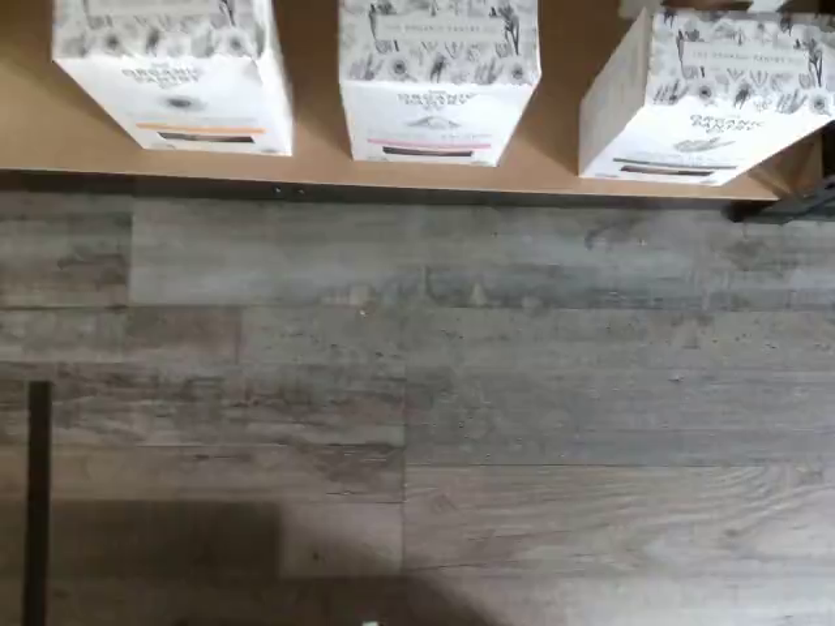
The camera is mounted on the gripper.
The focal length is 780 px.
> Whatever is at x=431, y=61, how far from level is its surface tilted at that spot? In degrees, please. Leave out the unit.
10
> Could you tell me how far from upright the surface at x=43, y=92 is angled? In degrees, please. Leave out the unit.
89
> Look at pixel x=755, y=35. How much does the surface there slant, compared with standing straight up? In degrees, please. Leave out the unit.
89
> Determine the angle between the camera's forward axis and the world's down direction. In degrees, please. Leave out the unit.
7
